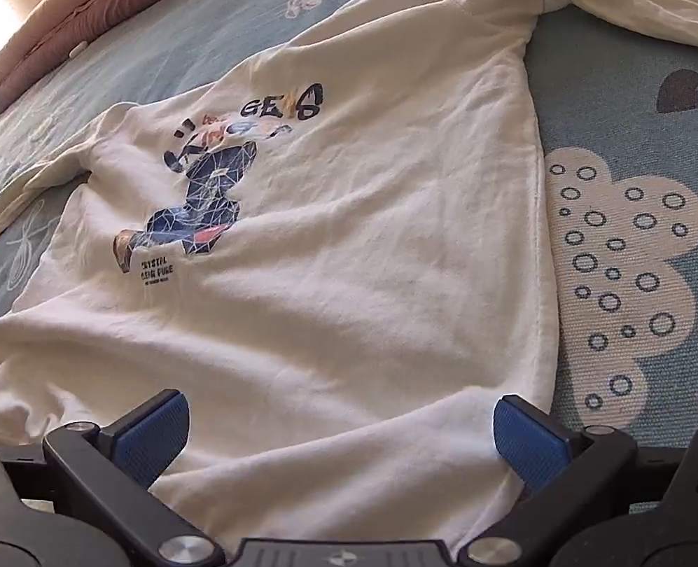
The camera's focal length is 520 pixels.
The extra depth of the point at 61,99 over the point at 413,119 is 53.0 cm.
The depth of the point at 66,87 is 86.2 cm.
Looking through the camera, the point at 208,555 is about 5.5 cm away.
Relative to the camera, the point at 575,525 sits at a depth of 6.4 cm.
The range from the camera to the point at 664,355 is 15.5 cm.
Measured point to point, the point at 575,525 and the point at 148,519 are 5.9 cm apart.
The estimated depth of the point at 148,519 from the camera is 6.2 cm.
